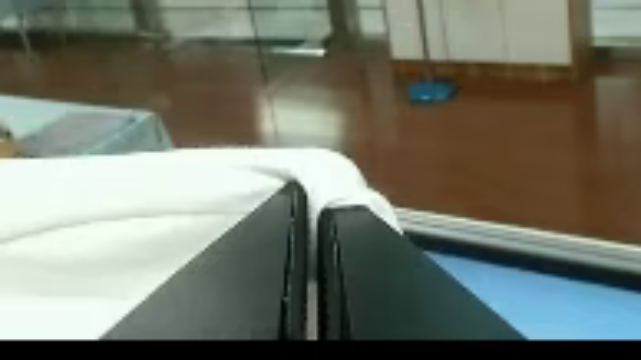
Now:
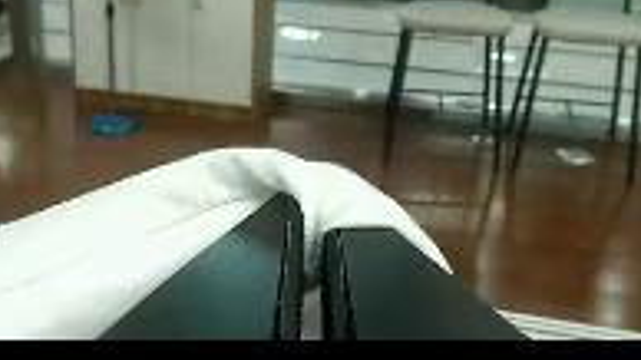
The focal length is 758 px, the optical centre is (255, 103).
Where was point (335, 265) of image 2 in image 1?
on the gripper
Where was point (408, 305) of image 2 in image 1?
on the gripper
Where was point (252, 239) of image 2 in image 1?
on the gripper
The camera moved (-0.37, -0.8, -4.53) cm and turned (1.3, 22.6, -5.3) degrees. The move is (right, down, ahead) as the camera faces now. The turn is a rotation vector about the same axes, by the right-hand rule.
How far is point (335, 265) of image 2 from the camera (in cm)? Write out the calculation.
Same point in image 1: it moves with the camera, so can't triangulate
Estimated depth ~ 13.6 cm
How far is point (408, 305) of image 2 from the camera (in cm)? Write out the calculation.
Same point in image 1: it moves with the camera, so can't triangulate
Estimated depth ~ 11.2 cm
